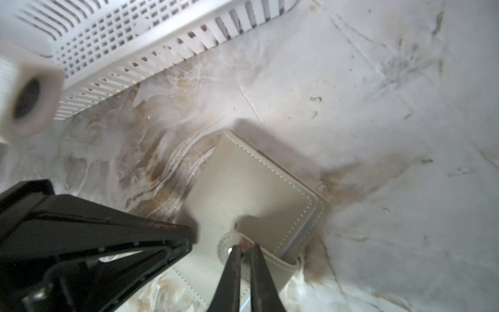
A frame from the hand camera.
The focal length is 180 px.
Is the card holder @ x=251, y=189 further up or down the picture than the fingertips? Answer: The card holder @ x=251, y=189 is further up in the picture.
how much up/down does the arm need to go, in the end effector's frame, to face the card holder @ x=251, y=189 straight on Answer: Go 2.2 cm up.
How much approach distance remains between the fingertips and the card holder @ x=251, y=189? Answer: 2.6 cm.
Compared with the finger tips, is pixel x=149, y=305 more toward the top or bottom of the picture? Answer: Pixel x=149, y=305 is nearer the bottom of the picture than the finger tips.
